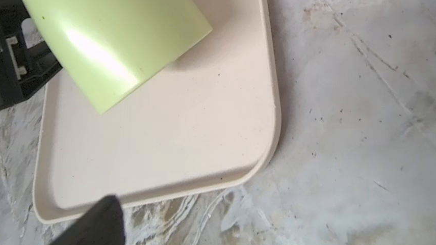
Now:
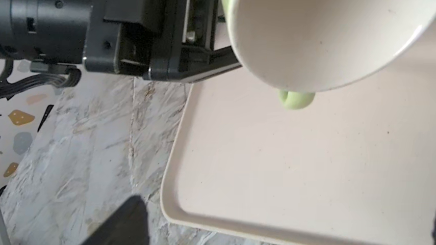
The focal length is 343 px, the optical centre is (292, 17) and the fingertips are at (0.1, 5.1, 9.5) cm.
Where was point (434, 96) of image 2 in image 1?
[248, 31]
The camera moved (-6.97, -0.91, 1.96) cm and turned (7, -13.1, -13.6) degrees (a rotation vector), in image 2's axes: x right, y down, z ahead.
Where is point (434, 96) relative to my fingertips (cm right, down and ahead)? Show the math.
In image 1: (248, 31)
Lens distortion: small
With the camera's turn undone = (248, 31) rotated by (-7, 13.1, 13.6) degrees = (319, 71)
Shift in x = 319 - 434 = -115 px
Pixels from centre = 319 - 292 = 27 px
Depth = (focal length · move right - pixels from centre · move ahead) / shift = (343 · (-6.97) - 27 · 1.96) / (-115) = (-2390.71 - 52.92) / (-115) = -2443.63 / (-115) = 21.2 cm
Right of the camera ≈ 8.8 cm
Down from the camera ≈ 4.5 cm
Offset = (right, down, depth) - fingertips = (8.8, 4.5, 21.2) - (0.1, 5.1, 9.5) = (8.7, -0.6, 11.7) cm
Between the fingers? no
